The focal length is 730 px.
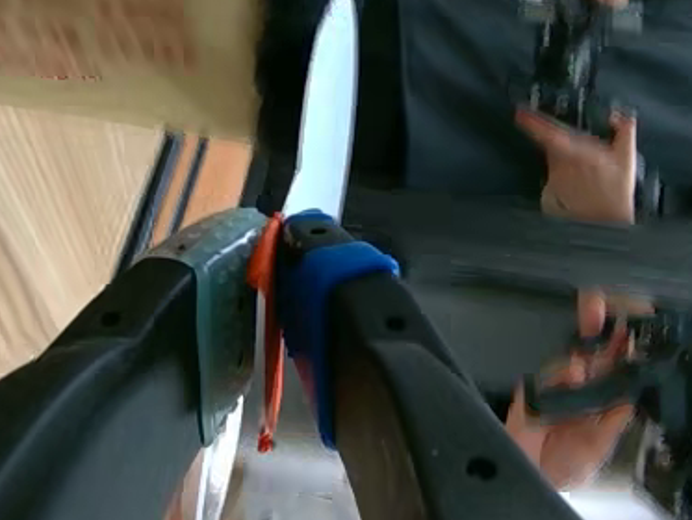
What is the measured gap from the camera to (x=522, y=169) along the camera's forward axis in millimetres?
875

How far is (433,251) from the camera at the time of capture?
2.714ft

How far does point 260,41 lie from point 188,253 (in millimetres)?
55

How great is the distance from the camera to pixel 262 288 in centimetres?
11.5

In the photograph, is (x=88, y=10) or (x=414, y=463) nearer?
(x=414, y=463)

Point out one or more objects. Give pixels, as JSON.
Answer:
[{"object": "thin white disc", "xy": [329, 114]}]

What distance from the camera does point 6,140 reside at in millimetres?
250

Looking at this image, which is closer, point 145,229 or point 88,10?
point 88,10

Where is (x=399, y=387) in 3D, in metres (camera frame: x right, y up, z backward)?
(0.006, -0.013, -0.076)

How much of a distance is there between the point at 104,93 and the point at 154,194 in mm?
276

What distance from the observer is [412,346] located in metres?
0.083

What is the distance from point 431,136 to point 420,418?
819 mm

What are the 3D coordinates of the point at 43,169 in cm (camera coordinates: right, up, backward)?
(-11.8, 3.5, -28.1)

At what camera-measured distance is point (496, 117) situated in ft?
2.860

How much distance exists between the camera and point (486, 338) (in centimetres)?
90.9

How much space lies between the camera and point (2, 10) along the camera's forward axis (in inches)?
5.79

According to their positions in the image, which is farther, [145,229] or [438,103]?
[438,103]

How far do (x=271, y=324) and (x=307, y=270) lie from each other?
0.020 meters
